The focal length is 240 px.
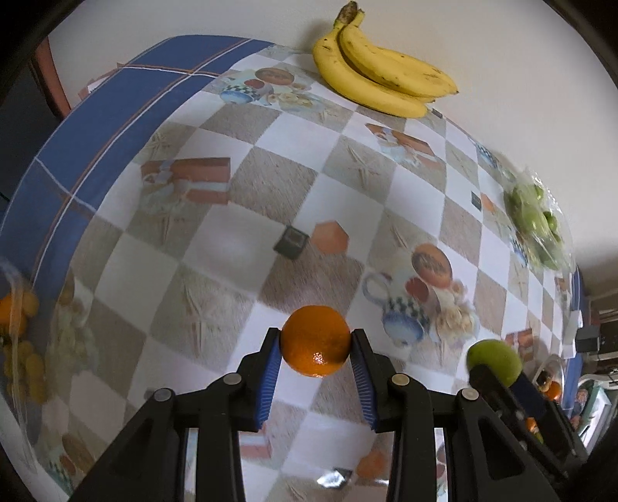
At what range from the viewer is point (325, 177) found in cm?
20.4

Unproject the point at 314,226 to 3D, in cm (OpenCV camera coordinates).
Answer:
(0.1, -3.7, 19.2)

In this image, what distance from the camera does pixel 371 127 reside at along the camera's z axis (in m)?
0.24

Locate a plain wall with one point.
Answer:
(501, 58)

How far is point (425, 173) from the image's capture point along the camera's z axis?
23.6 cm

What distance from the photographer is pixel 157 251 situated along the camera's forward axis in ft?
0.52

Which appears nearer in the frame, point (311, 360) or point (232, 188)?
point (311, 360)

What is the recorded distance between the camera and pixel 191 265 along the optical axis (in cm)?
16.4

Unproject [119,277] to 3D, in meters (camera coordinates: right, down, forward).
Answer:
(-0.159, 0.005, 0.147)

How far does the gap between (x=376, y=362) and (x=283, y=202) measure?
0.15 m

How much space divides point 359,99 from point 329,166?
0.13 m

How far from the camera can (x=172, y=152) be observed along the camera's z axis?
179 mm

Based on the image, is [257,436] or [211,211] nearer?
[257,436]

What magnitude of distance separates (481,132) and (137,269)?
518 mm

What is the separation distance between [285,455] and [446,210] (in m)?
0.29

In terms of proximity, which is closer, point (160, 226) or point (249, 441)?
point (249, 441)

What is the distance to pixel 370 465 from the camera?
0.15 metres

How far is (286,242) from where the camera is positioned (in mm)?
184
